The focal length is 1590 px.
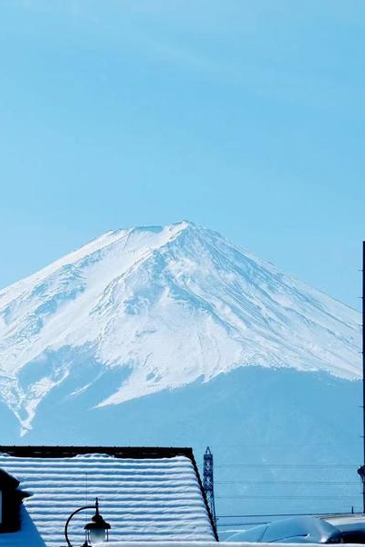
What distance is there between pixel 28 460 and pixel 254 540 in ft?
52.4

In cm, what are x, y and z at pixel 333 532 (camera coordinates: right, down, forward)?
(209, 358, 2219)

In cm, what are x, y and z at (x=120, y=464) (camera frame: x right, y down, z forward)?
(-159, 491, 4112)

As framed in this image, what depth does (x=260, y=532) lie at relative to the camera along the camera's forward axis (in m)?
25.7

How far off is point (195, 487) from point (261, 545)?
24856 millimetres

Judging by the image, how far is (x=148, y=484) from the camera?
40521 mm

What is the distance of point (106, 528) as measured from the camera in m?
17.4

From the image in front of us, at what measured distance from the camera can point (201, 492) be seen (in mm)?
41038

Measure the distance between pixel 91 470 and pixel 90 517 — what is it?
2.34 m

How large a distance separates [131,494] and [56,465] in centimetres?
226

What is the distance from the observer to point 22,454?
41.3 meters

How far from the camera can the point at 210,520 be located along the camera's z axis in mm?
39583

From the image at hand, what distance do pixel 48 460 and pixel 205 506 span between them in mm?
4259

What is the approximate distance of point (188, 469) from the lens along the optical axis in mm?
41395

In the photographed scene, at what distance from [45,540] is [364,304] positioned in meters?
33.6

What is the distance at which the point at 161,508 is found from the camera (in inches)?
1555

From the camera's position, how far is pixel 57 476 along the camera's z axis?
40505mm

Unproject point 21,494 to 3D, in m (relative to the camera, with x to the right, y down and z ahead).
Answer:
(-3.95, 5.42, 38.98)
